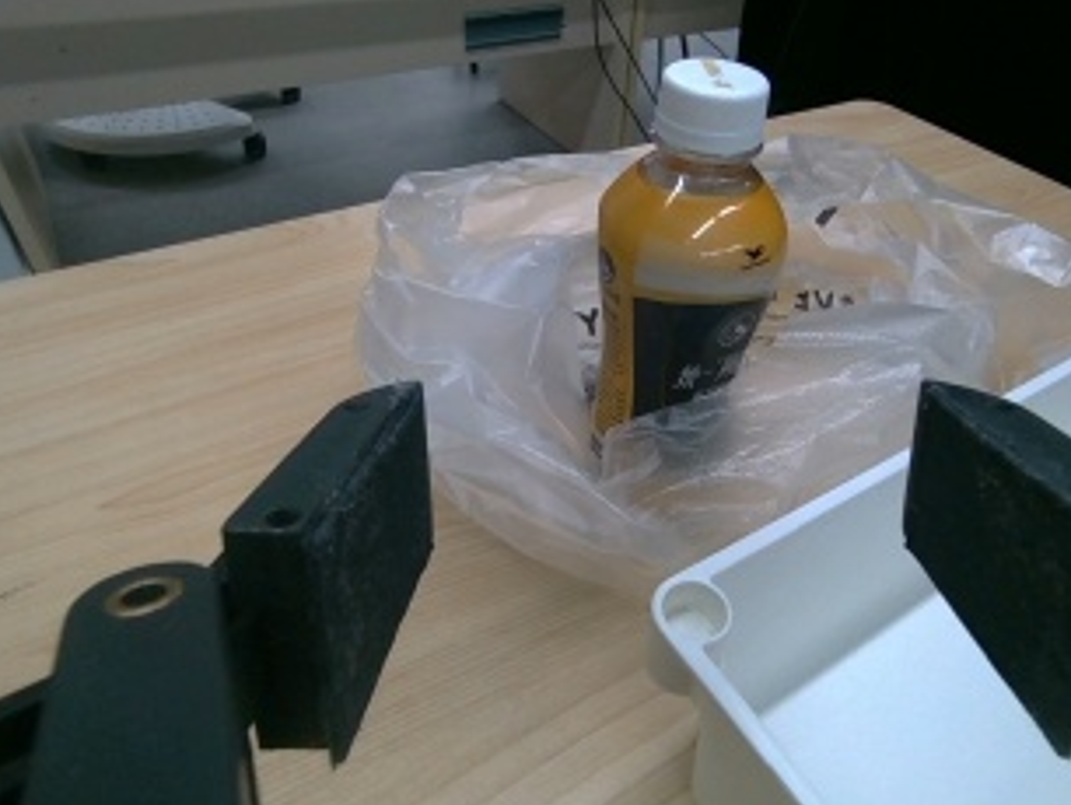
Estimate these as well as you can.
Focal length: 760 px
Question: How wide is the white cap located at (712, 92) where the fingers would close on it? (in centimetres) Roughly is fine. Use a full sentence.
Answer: The span of the white cap located at (712, 92) from edge to edge is 3 centimetres.

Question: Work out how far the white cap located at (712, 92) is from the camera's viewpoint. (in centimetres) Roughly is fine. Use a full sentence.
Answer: The range from the camera to the white cap located at (712, 92) is 20 centimetres.

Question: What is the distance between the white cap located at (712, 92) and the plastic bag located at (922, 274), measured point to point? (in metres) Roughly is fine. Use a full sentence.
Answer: The vector from the white cap located at (712, 92) to the plastic bag located at (922, 274) has a length of 0.22 metres.

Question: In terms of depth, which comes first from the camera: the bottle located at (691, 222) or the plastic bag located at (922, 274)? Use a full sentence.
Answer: Between the bottle located at (691, 222) and the plastic bag located at (922, 274), the one that comes first in depth is the bottle.

